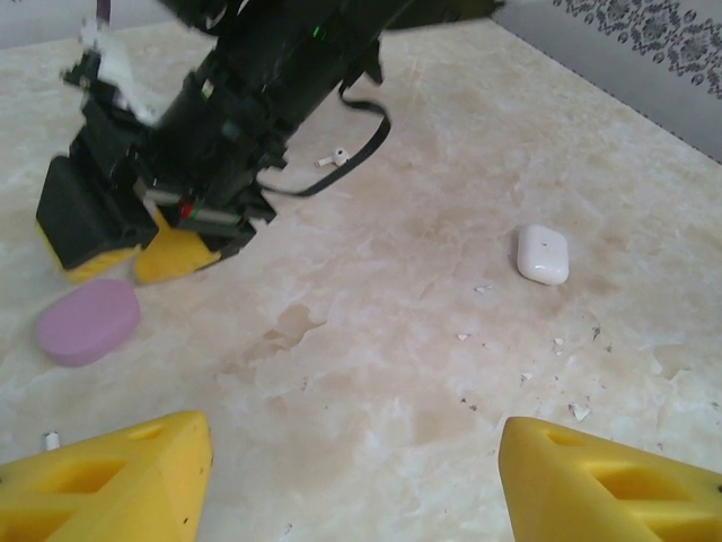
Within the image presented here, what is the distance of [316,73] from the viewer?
0.678ft

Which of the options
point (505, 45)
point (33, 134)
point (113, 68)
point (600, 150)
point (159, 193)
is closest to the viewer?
point (159, 193)

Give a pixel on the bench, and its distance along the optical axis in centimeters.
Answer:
[395, 339], 32.8 centimeters

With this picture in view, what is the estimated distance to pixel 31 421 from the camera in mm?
253

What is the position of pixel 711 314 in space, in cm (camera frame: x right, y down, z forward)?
(32.7, 3.6, 40.1)

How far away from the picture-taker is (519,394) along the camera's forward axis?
318mm

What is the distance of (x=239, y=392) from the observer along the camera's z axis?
0.932ft

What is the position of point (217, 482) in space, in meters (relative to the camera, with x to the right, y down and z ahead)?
(-0.078, 0.119, 0.251)

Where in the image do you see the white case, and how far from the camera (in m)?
(542, 253), 0.381 m

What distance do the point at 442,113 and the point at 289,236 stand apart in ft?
0.883

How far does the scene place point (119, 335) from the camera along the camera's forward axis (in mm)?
280

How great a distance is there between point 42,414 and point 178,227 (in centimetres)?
14.3

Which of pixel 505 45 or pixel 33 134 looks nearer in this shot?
pixel 33 134

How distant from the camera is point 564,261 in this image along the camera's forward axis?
38.2cm

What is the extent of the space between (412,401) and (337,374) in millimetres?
54

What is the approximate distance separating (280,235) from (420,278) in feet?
0.395

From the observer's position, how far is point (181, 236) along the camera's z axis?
11.20 inches

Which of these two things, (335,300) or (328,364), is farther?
(335,300)

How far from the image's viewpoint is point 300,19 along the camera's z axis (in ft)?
0.584
